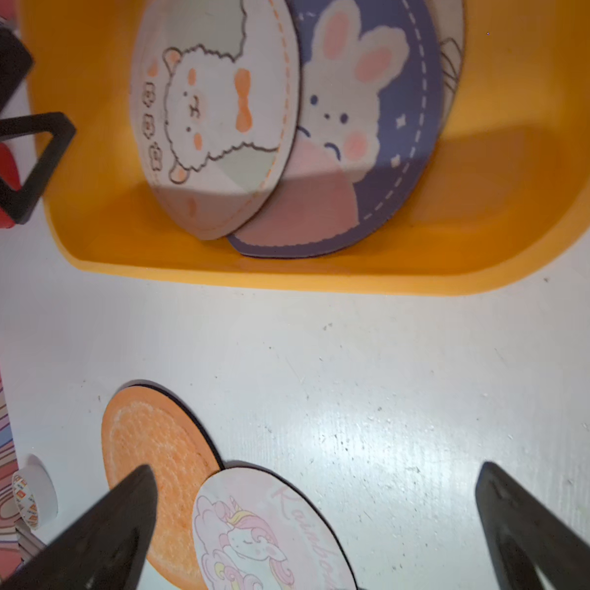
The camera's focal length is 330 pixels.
Operator: How far away along the pointing direction is the blue rabbit-print coaster at (363, 118) from the gripper fingertips?
(A) 1.9 inches
(B) 2.8 inches
(C) 6.3 inches
(D) 4.2 inches
Robot: (C)
Operator: To center the blue rabbit-print coaster at (363, 118) on the gripper's axis, what sideways and vertical motion is required?
(A) 0.9 inches right; 3.5 inches down
(B) 0.9 inches right; 3.5 inches up
(C) 0.9 inches left; 3.5 inches up
(D) 0.9 inches left; 3.5 inches down
Robot: (B)
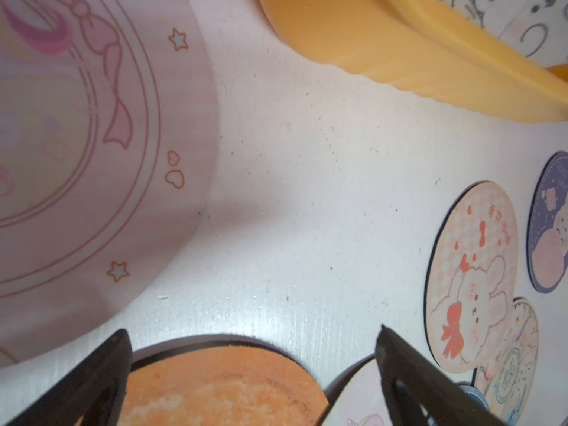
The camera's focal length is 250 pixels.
Operator: How far away along the pointing direction is the pink coaster at (28, 158) from the gripper fingertips?
Robot: 1.0 inches
Operator: To center the orange coaster at (221, 389) on the gripper's axis, what sideways and vertical motion is required?
(A) 0.6 inches left; 1.9 inches down
(B) 0.6 inches left; 1.9 inches up
Robot: (A)
